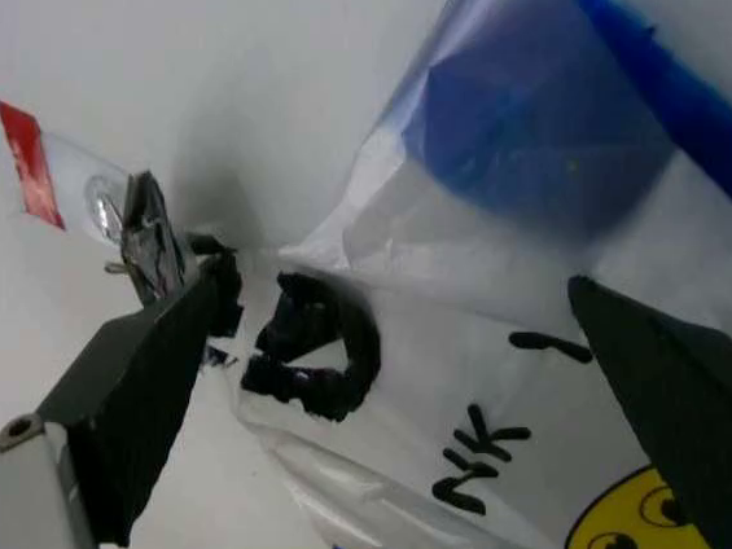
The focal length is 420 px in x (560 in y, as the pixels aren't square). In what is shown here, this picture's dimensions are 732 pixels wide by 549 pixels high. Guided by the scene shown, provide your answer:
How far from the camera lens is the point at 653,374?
0.089 meters

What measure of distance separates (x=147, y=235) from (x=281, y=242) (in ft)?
0.176

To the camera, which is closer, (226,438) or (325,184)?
(325,184)

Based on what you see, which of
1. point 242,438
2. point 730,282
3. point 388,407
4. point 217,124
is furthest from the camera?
point 242,438

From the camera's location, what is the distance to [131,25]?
0.157 metres

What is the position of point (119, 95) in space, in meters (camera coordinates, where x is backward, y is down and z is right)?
(-0.173, -0.057, -0.105)

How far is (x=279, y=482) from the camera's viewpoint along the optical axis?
27.0 cm

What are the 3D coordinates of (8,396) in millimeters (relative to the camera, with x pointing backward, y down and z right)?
(-344, 79, -309)

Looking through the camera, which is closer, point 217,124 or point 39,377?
point 217,124

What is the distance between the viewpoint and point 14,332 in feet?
0.948

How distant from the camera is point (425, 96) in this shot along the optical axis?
5.27 inches

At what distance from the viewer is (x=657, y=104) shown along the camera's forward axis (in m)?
0.118

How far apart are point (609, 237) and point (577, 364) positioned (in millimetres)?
46

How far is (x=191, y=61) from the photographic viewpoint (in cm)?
15.6

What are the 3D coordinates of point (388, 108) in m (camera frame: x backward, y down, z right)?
(-0.142, -0.042, 0.007)

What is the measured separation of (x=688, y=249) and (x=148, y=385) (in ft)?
0.507

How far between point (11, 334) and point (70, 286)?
9.9 cm

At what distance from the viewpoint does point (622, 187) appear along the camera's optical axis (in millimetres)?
128

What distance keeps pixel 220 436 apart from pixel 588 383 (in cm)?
21.2

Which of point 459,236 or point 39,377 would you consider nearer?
point 459,236

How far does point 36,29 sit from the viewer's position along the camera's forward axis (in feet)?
0.557

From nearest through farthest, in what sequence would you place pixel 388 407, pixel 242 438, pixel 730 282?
pixel 730 282 → pixel 388 407 → pixel 242 438

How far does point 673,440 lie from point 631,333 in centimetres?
1.8
